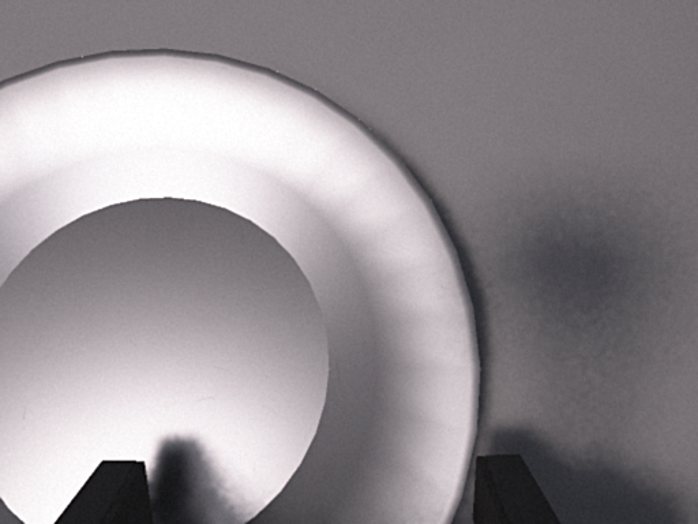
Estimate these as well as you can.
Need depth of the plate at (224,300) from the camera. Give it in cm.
17.7 cm.
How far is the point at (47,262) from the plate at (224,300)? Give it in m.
0.057 m.
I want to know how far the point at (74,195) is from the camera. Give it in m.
0.183 m.
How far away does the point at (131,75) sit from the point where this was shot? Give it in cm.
17.7 cm.
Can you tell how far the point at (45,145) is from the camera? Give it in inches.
7.0 in.
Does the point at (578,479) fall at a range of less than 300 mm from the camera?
Yep.
